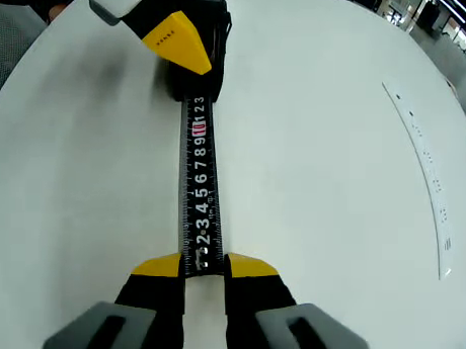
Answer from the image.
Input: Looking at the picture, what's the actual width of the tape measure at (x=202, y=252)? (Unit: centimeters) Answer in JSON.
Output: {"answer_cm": 2.3}
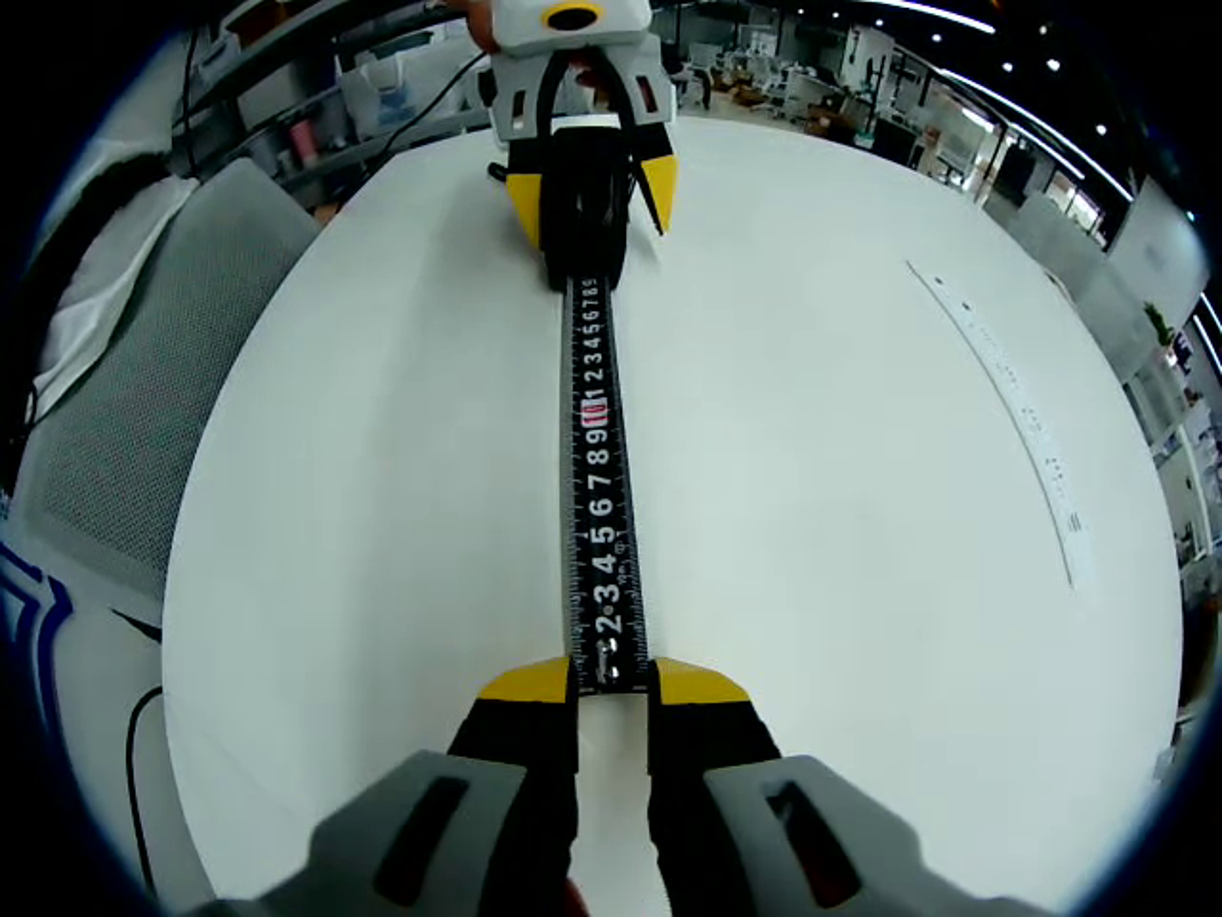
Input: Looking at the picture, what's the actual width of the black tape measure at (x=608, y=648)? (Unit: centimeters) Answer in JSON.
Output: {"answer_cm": 2.2}
